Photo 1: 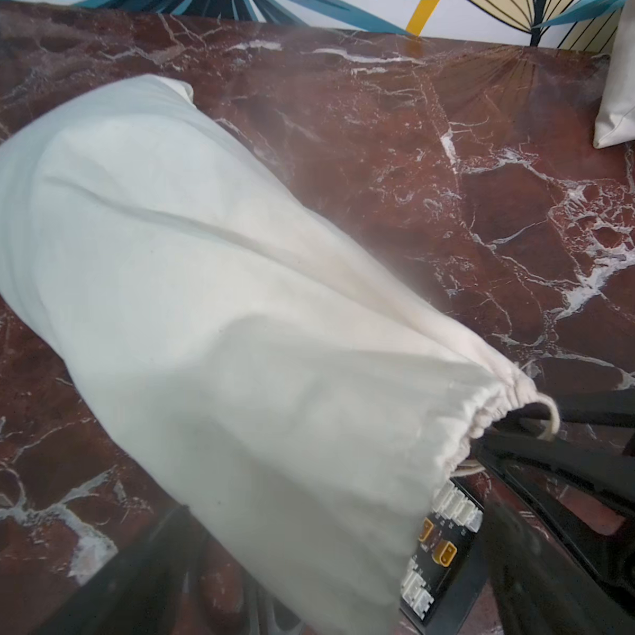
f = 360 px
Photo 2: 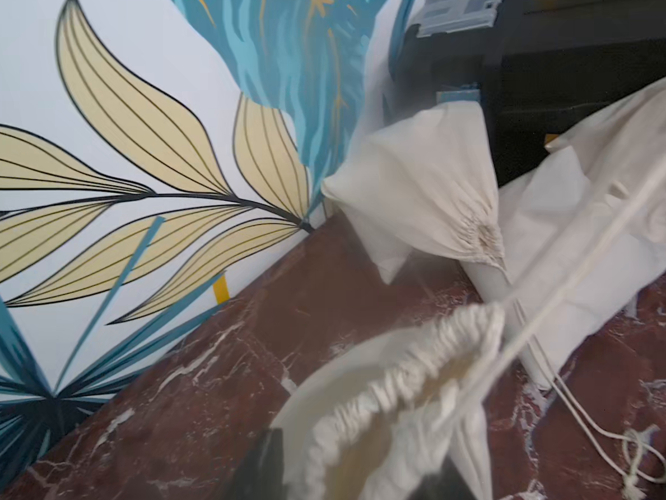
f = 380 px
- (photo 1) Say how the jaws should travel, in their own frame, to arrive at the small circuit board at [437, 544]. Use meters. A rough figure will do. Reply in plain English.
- Relative to the gripper's fingertips, the small circuit board at [437, 544] is positioned 0.05 metres to the right, 0.10 metres down and 0.06 metres forward.
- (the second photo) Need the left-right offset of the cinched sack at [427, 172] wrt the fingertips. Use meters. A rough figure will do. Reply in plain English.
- Centering the tool tip on the cinched sack at [427, 172] calls for a sideways translation of 0.08 metres to the right.
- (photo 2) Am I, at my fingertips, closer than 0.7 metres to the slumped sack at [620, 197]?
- yep
